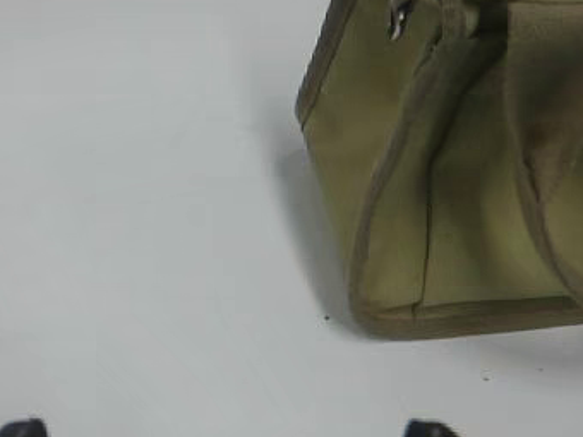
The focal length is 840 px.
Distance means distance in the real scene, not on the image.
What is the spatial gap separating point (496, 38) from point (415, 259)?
0.351 feet

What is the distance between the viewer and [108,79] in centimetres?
49.6

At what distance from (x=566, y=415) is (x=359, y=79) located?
6.86 inches

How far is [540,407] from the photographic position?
0.379 metres

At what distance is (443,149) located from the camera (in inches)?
13.39

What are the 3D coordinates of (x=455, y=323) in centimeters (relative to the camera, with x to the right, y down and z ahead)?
(7.4, 4.8, 39.4)

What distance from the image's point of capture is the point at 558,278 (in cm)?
35.0

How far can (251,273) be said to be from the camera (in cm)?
40.8

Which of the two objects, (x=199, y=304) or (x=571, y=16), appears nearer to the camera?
(x=571, y=16)

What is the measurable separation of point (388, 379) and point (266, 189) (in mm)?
126

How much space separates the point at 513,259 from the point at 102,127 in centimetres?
23.1

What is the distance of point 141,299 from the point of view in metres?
0.387

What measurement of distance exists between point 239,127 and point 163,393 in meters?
0.181

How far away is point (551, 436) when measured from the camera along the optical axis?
14.53 inches

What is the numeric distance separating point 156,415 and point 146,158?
0.159 m

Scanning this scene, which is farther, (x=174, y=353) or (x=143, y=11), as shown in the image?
(x=143, y=11)

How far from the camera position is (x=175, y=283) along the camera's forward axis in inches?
15.61

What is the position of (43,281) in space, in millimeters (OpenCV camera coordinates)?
(-116, 30, 386)

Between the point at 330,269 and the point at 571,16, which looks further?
the point at 330,269

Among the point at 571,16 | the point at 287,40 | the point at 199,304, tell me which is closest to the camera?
the point at 571,16

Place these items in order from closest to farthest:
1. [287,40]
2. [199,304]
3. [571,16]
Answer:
1. [571,16]
2. [199,304]
3. [287,40]

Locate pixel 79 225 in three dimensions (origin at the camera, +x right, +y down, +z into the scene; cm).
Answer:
(-10.6, 0.3, 41.4)

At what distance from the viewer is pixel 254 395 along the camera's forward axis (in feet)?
1.185
